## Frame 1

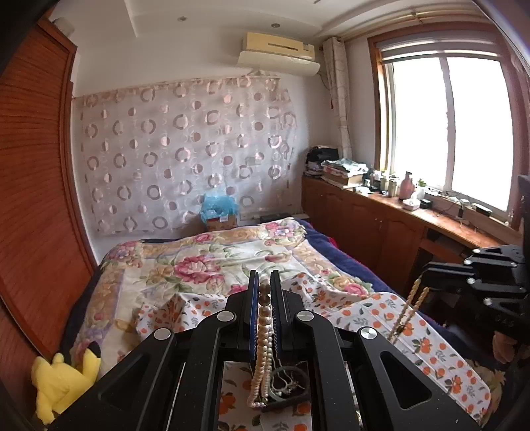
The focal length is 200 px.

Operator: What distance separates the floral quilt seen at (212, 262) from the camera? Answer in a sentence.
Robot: Looking through the camera, the floral quilt seen at (212, 262) is about 113 centimeters away.
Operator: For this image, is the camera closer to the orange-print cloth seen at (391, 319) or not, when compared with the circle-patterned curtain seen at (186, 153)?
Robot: yes
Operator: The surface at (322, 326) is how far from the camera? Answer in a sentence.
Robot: From where the picture was taken, the surface at (322, 326) is about 7 centimeters away.
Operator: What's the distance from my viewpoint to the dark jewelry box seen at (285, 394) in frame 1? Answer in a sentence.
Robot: The camera sees the dark jewelry box seen at (285, 394) in frame 1 at a depth of 24 centimeters.
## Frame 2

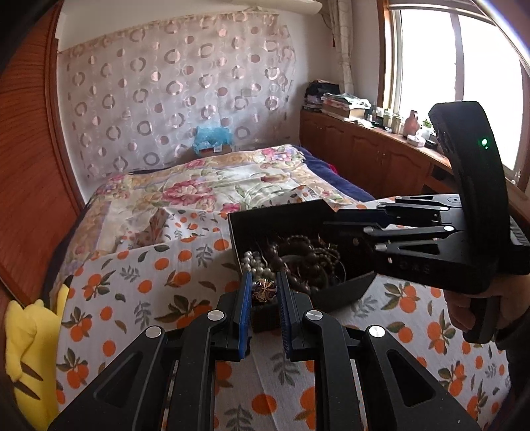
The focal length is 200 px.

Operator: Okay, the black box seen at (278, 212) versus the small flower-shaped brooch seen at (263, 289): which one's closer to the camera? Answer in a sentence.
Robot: Out of the black box seen at (278, 212) and the small flower-shaped brooch seen at (263, 289), closest to the camera is the small flower-shaped brooch.
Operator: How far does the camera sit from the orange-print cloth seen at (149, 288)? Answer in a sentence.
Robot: Seen from the camera, the orange-print cloth seen at (149, 288) lies at a depth of 22 centimeters.
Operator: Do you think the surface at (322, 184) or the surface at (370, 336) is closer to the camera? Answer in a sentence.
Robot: Of the surface at (322, 184) and the surface at (370, 336), the one in front from the camera's view is the surface at (370, 336).
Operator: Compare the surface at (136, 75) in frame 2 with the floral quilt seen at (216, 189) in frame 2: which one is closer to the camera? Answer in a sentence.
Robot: The nearer to the camera, of the surface at (136, 75) in frame 2 and the floral quilt seen at (216, 189) in frame 2, is the floral quilt seen at (216, 189) in frame 2.
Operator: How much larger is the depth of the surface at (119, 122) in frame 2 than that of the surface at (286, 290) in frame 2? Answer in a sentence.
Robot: The range offset of the surface at (119, 122) in frame 2 beyond the surface at (286, 290) in frame 2 is 123 centimeters.
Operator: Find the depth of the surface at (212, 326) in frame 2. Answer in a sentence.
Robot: Measured from the camera, the surface at (212, 326) in frame 2 is 7 centimeters away.
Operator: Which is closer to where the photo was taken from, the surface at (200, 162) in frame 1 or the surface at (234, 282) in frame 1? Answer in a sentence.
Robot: Of the surface at (200, 162) in frame 1 and the surface at (234, 282) in frame 1, the lower depth value goes to the surface at (234, 282) in frame 1.
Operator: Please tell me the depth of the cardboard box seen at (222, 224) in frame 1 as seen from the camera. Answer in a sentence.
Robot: Looking through the camera, the cardboard box seen at (222, 224) in frame 1 is about 190 centimeters away.
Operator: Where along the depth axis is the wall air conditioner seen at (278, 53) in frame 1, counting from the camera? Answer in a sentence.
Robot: The depth at the wall air conditioner seen at (278, 53) in frame 1 is 152 centimeters.
